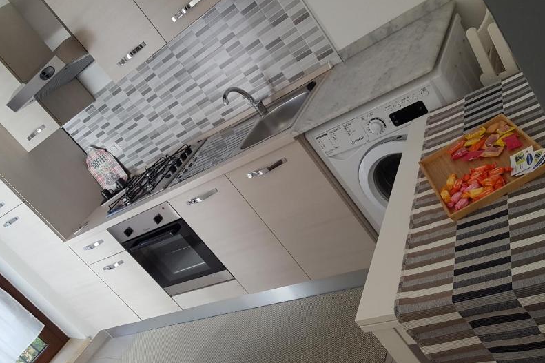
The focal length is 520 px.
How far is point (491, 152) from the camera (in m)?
1.244
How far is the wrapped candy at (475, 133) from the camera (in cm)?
136.1
